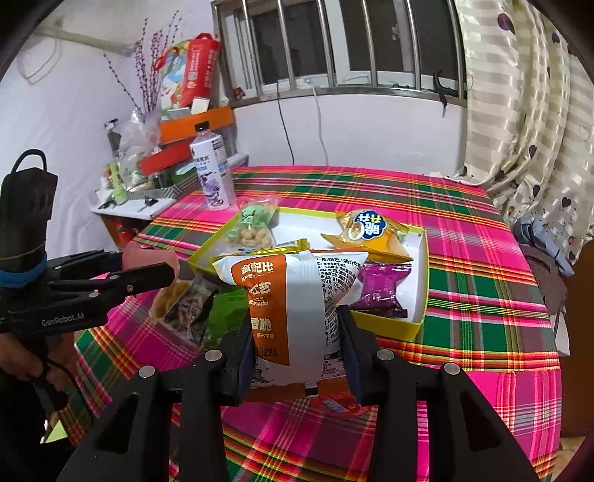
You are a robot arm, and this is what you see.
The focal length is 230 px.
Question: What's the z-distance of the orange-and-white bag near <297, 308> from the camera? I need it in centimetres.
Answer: 9.1 centimetres

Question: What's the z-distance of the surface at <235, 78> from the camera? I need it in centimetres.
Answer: 72.8 centimetres

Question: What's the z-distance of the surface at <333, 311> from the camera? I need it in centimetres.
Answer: 10.5 centimetres

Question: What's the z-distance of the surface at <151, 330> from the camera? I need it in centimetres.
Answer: 23.3 centimetres

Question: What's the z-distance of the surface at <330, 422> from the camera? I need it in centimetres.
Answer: 14.5 centimetres

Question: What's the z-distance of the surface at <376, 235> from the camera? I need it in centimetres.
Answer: 23.3 centimetres

